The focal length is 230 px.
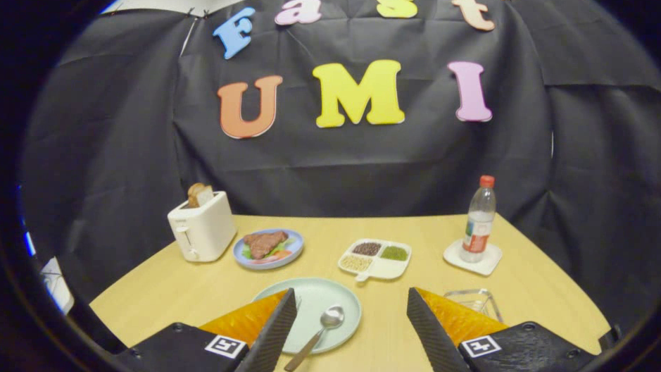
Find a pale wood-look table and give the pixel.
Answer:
(381,370)

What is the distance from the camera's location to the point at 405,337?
0.261 m

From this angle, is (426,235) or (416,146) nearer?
(426,235)

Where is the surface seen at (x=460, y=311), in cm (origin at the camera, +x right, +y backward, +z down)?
(6.7, -8.8, 7.7)

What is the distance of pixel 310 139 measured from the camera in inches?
35.75

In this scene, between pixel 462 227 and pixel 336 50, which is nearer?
pixel 462 227

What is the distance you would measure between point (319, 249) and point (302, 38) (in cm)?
96.0

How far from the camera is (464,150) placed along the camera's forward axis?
0.806 metres

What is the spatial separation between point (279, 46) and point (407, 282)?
109.2cm

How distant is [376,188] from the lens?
36.07 inches

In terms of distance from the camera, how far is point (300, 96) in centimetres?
86.3

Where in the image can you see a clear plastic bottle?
(479, 220)

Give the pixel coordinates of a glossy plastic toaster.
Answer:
[204, 227]

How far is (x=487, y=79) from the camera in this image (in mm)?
675

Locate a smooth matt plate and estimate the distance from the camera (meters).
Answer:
(317, 300), 0.380 meters

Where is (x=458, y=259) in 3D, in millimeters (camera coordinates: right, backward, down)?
(296, -445, 199)

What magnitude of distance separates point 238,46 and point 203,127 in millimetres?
480

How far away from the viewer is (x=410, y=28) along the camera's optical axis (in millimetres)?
694

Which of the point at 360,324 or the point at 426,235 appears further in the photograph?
the point at 426,235

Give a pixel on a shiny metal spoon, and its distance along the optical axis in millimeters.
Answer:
(322, 332), 294 millimeters

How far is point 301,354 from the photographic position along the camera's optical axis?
229 mm

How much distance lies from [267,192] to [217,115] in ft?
1.587
